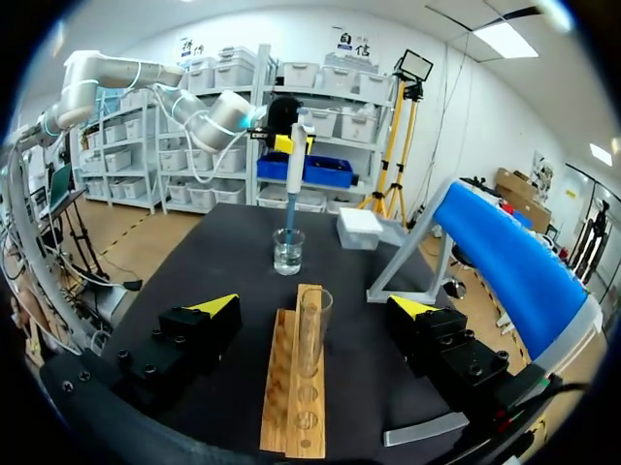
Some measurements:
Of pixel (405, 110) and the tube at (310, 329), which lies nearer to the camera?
The tube at (310, 329).
